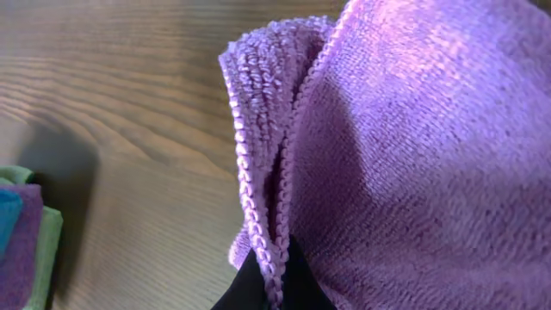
<question>Out of the spot at (322, 74) and the spot at (274, 199), which is closer in?</question>
<answer>The spot at (274, 199).</answer>
<question>So how far away from us is the spot at (254, 252) in this picture (mm)?</question>
<answer>84 mm.</answer>
<question>The spot at (114, 76) is how far from the camera (mm)?</question>
<answer>256 mm.</answer>
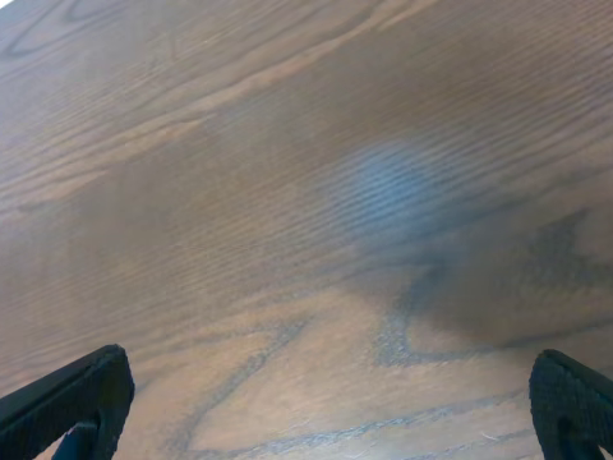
<question>Out of the spot at (59, 304) and the spot at (586, 179), which is closer in?</question>
<answer>The spot at (586, 179).</answer>
<question>So how far away from us is the spot at (72, 291) in this picture (mm)?</question>
<answer>319 mm.</answer>
<question>The spot at (128, 233) is how far from the camera (mm)?</question>
<answer>319 mm.</answer>
